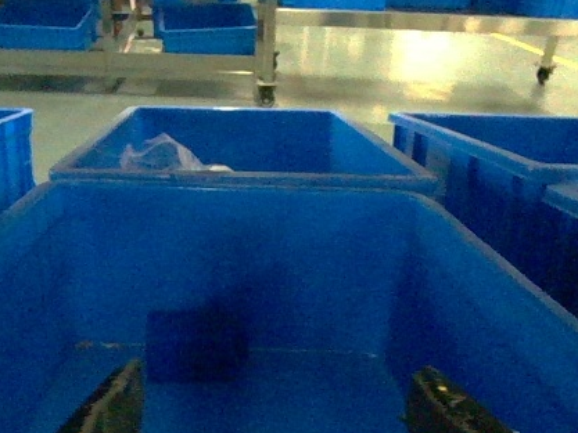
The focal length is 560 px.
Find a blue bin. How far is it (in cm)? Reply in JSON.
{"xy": [313, 148], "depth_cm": 90.7}
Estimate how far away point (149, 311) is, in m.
0.50
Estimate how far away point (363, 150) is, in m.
0.70
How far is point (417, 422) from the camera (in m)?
0.09
